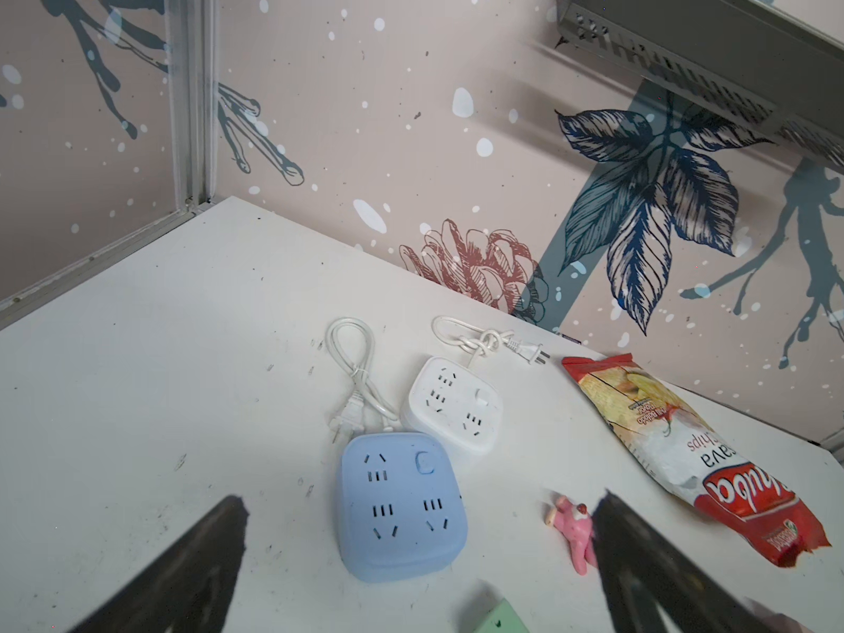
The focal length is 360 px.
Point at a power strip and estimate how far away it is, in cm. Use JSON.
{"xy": [452, 407], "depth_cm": 36.1}
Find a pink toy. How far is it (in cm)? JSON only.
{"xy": [568, 517], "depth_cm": 32.7}
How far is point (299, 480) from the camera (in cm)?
29.0
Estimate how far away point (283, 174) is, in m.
0.555
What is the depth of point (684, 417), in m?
0.444
